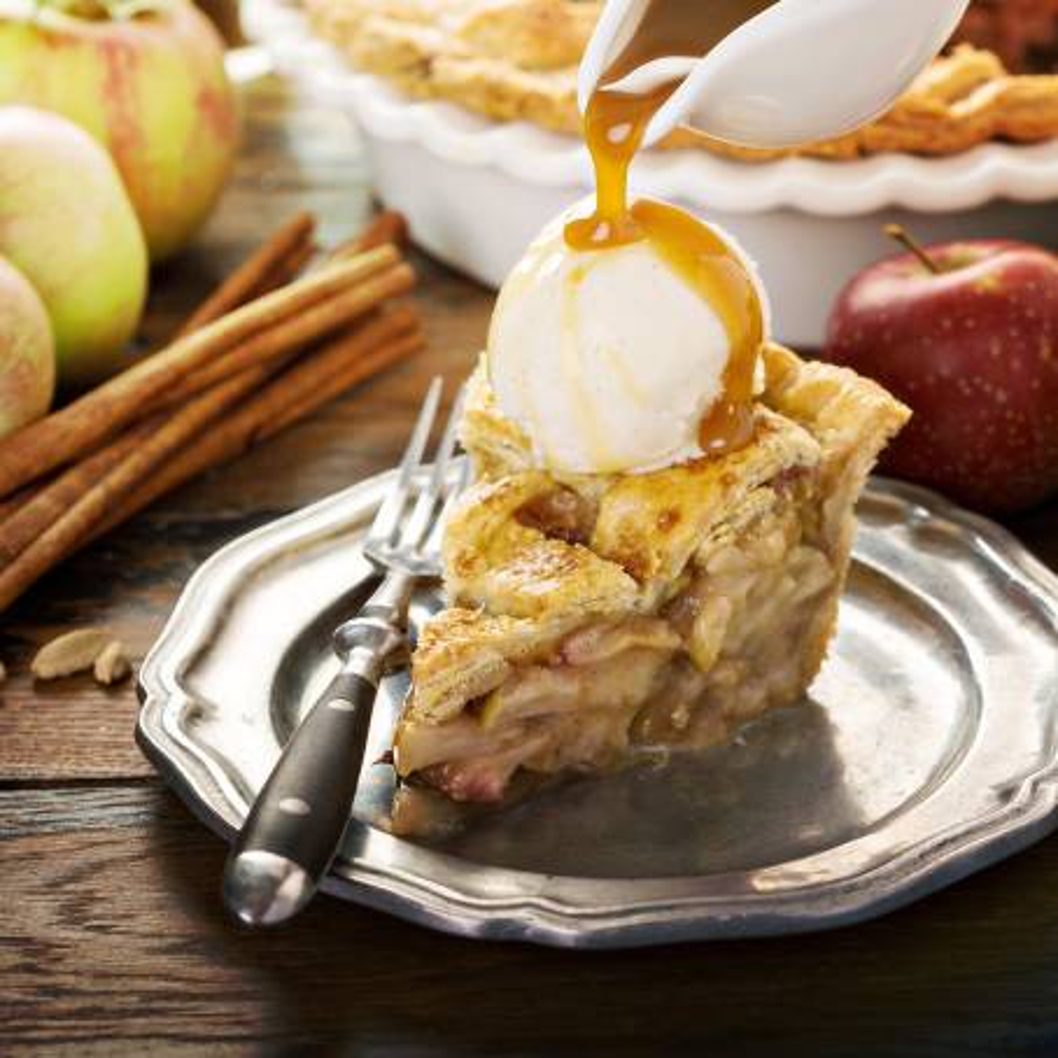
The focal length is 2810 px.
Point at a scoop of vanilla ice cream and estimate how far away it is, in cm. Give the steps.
Location: (604, 355)
Edges: (516, 266), (700, 450)
Size in the image = sqrt((700 - 516)^2 + (450 - 266)^2) = 260 px
Physical size: about 5.7 cm
Depth = focal length * physical size / size in the image = 2810 * 5.7 / 260 = 61.6 cm
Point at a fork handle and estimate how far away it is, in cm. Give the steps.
Location: (301, 807)
Edges: (248, 924), (362, 672)
Size in the image = sqrt((362 - 248)^2 + (924 - 672)^2) = 277 px
Physical size: about 5.4 cm
Depth = focal length * physical size / size in the image = 2810 * 5.4 / 277 = 54.8 cm
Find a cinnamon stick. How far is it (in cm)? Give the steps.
Location: (283, 404)
Edges: (101, 527), (415, 320)
Size in the image = sqrt((415 - 101)^2 + (527 - 320)^2) = 376 px
Physical size: about 10.9 cm
Depth = focal length * physical size / size in the image = 2810 * 10.9 / 376 = 81.5 cm
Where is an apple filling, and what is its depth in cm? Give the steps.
Location: (646, 667)
Edges: (395, 821), (833, 574)
Size in the image = sqrt((833 - 395)^2 + (821 - 574)^2) = 503 px
Physical size: about 11.1 cm
Depth = focal length * physical size / size in the image = 2810 * 11.1 / 503 = 62.0 cm
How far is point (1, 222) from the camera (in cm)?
77.0
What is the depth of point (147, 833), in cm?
60.4
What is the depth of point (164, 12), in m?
0.886
